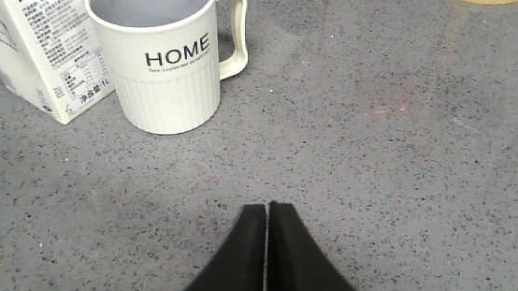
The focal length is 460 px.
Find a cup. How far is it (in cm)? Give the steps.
Pixel: (152, 11)
Edges: (107, 67), (244, 18)
Size in pixels = sqrt((244 - 107)^2 + (67 - 18)^2) = 145 px
Actual size ≈ 11.0 cm
Distance from the camera = focal length * actual size / size in pixels = 460 * 11.0 / 145 = 34.9 cm
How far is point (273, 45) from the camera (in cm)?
42.6
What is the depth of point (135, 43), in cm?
28.3
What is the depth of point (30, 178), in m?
0.314
